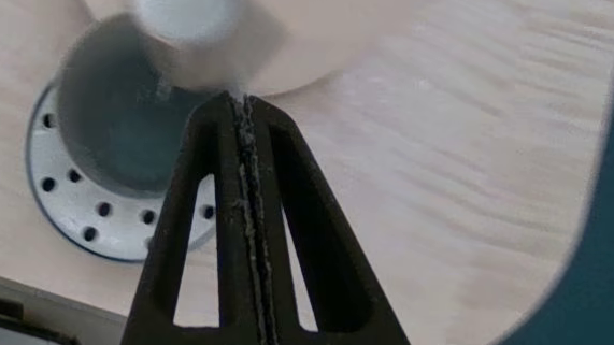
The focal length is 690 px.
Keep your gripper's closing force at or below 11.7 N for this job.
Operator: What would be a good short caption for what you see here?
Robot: A robot's black gripper reaches over a pale wood-grain table holding round tableware.
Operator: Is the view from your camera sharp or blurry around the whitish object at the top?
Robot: Blurry
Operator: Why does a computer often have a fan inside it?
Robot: The fan moves air over hot parts to keep them from overheating.
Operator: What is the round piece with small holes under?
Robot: It is under the grey-blue cup.
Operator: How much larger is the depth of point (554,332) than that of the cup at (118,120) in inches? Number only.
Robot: 21.9
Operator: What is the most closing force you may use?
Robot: 11.7 N
